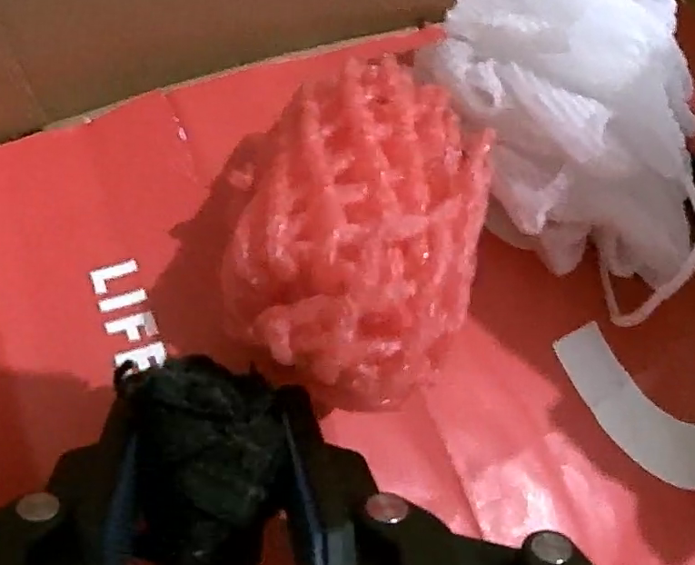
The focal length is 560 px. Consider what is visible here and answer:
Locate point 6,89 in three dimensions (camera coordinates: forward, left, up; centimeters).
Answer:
(13.3, 9.7, 5.7)

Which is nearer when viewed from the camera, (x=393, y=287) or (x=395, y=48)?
(x=393, y=287)

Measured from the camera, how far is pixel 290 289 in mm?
109

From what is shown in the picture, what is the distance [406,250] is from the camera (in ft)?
0.347

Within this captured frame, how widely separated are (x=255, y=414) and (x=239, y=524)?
22 millimetres

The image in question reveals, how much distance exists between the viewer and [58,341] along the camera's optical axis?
133 mm

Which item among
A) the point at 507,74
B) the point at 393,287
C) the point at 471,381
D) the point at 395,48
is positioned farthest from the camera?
the point at 395,48

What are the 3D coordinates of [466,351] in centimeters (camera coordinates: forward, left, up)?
(15.2, -3.4, -1.9)

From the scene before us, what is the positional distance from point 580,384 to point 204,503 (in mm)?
114

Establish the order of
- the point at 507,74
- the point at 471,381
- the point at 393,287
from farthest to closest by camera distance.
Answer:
the point at 471,381 > the point at 507,74 > the point at 393,287

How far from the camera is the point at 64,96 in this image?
0.148 m

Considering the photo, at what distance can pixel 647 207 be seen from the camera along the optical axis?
13.5 cm

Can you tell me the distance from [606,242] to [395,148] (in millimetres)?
74

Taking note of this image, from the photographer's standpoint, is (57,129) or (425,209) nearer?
(425,209)

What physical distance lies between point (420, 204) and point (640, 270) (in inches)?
3.52

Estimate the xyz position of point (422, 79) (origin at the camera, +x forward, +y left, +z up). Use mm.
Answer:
(148, -23, 55)

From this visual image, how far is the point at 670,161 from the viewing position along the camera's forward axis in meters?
0.129

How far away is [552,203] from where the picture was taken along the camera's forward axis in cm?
13.2

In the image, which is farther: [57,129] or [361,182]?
[57,129]

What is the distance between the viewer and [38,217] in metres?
0.145

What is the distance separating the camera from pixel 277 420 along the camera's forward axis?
106mm

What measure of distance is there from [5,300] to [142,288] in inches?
1.50

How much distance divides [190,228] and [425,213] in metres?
0.074
